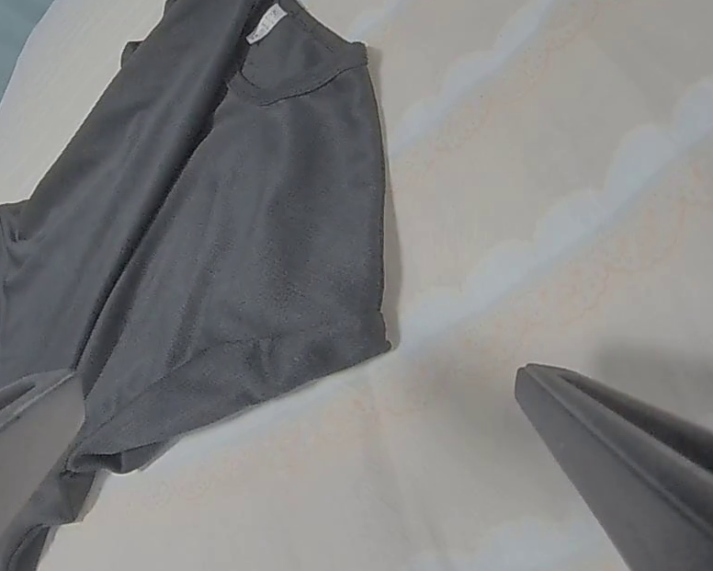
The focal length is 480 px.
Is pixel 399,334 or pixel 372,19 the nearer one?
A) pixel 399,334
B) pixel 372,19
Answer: A
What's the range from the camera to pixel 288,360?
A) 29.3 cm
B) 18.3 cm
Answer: B
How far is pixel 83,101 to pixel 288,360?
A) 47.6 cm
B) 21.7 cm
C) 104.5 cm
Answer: A
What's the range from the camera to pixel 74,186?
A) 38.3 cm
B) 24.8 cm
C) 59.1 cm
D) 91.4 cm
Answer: A
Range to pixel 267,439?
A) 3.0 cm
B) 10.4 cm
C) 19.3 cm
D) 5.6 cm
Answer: C
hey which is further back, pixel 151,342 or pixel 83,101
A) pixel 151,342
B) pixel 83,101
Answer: B
